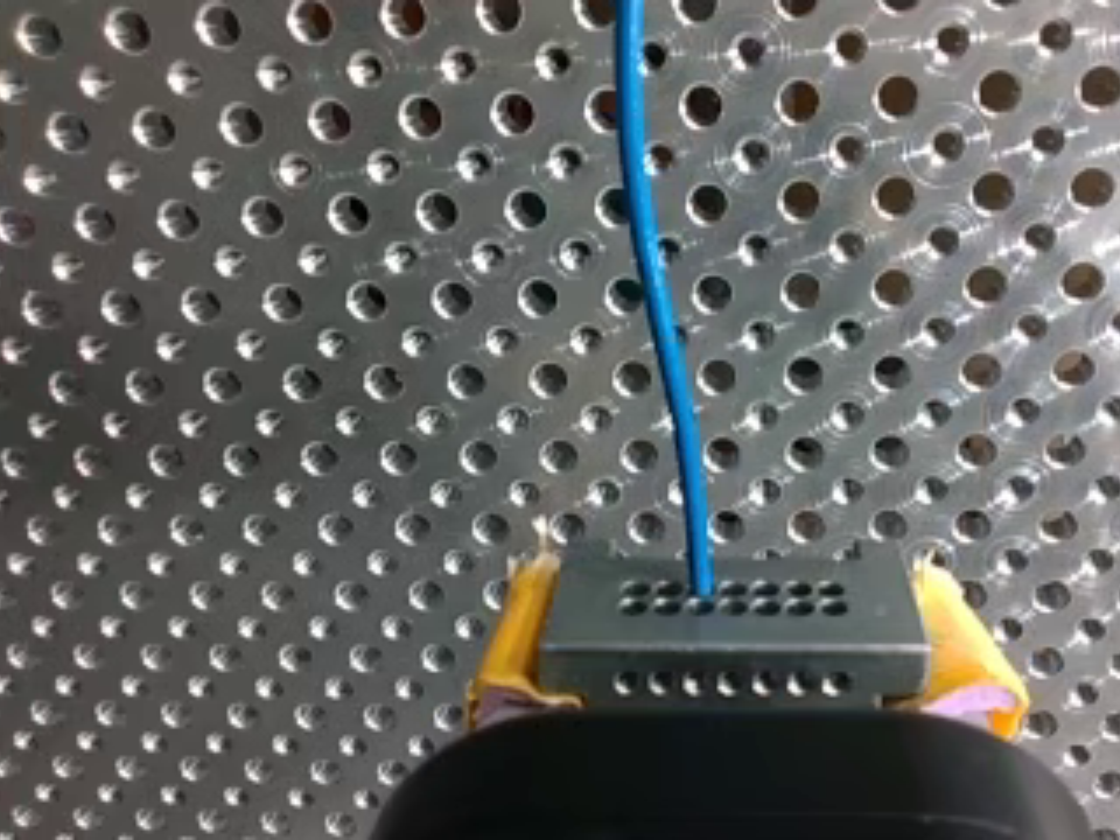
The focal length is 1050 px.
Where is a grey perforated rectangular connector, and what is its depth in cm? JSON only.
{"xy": [803, 638], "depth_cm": 10.9}
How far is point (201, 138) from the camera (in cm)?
23.1
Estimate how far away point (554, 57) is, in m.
0.22
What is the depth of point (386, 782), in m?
0.31
